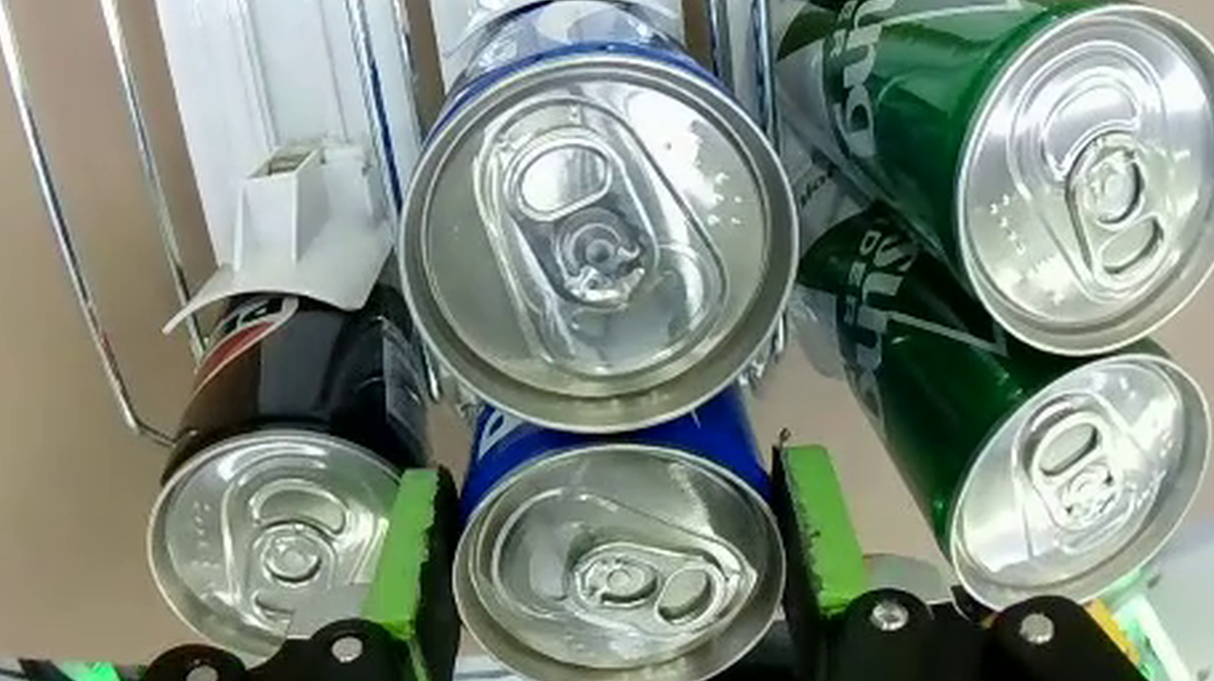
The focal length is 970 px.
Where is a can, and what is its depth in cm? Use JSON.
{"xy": [600, 230], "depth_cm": 12.0}
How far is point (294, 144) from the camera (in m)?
0.25
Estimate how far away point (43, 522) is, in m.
0.31
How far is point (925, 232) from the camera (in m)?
0.14
